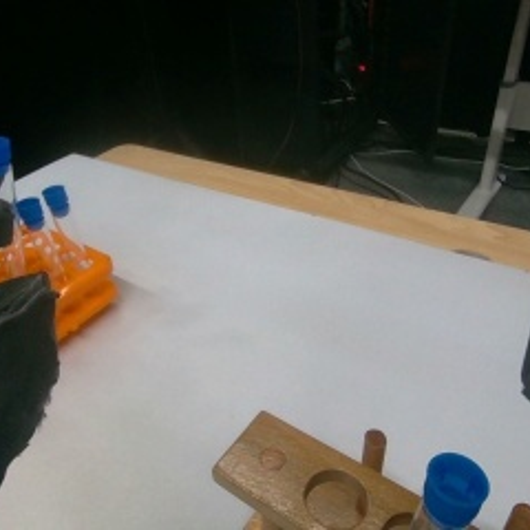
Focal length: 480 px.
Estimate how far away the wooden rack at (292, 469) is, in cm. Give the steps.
Real size ~ 6.4 cm
Edges: (213, 470), (380, 470)
Apparent size = 380 - 213 = 167 px
Distance = focal length * real size / apparent size = 480 * 6.4 / 167 = 18.4 cm
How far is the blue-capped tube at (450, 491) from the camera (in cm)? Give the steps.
Real size ~ 1.7 cm
Edges: (425, 491), (489, 491)
Apparent size = 489 - 425 = 64 px
Distance = focal length * real size / apparent size = 480 * 1.7 / 64 = 12.8 cm
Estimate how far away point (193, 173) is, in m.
0.652
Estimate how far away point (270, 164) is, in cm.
174.7
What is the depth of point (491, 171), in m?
1.615
